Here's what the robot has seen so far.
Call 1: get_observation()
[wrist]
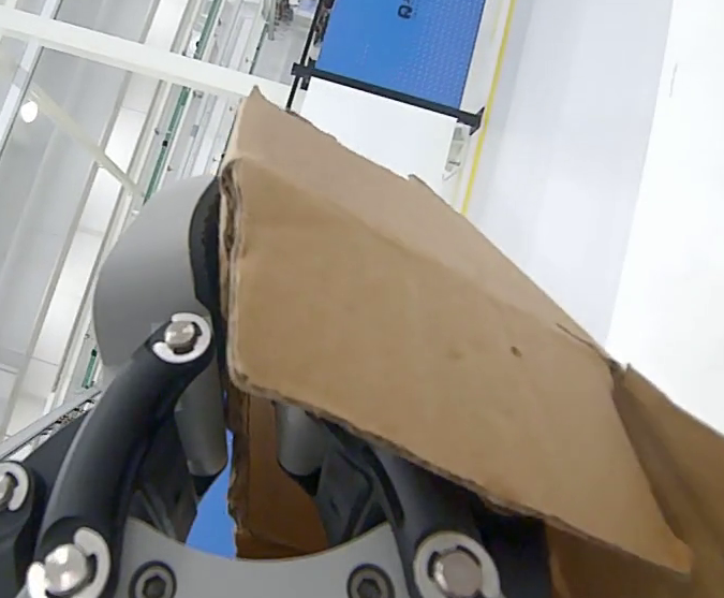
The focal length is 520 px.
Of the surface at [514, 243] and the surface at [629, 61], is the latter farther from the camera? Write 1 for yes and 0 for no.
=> 0
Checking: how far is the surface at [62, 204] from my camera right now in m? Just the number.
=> 5.63
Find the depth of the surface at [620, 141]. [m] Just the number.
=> 1.78
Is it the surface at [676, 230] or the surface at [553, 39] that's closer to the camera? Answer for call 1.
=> surface at [676, 230]
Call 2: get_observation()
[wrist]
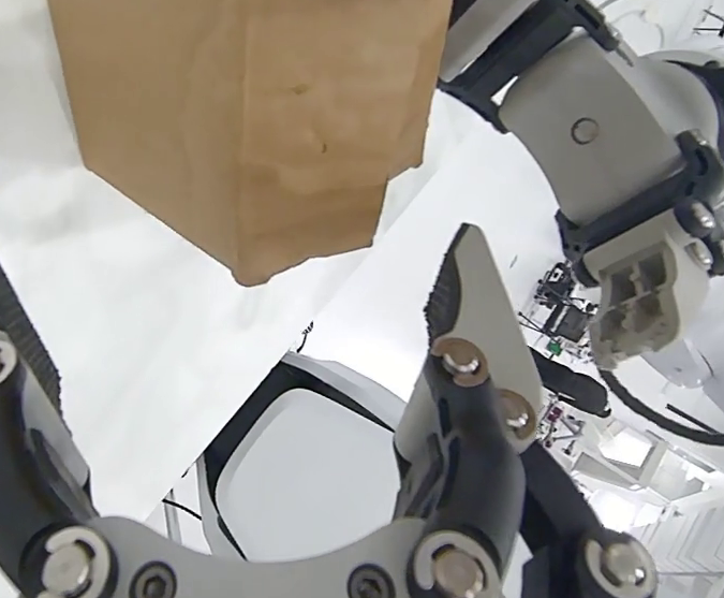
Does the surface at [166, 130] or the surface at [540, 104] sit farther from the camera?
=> surface at [540, 104]
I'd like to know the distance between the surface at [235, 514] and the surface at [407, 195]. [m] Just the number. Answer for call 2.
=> 0.32
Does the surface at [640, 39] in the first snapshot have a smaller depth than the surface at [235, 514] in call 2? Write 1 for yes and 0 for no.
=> 0
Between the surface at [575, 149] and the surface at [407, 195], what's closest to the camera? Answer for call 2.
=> surface at [575, 149]
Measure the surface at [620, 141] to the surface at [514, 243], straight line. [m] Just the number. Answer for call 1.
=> 0.66
